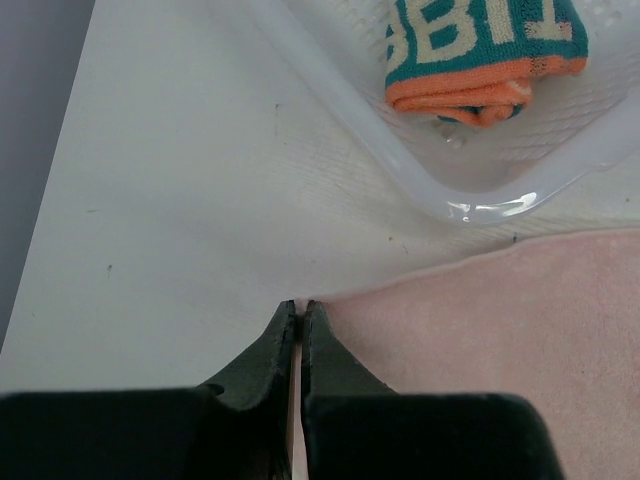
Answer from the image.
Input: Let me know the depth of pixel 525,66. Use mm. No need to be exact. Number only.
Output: 183
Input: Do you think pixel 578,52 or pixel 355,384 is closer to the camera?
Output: pixel 355,384
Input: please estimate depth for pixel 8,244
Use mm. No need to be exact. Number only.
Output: 334
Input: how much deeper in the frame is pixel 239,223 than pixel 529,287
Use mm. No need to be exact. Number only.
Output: 45
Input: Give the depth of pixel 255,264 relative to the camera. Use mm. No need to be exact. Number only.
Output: 281
